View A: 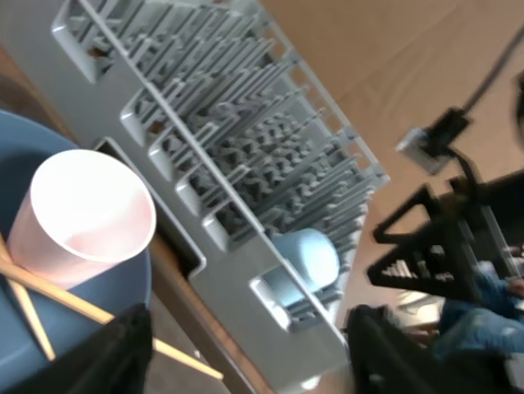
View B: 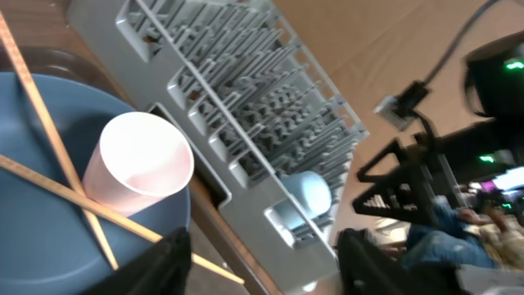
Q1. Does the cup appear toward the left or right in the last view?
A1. left

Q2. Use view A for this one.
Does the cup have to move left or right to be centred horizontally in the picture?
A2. right

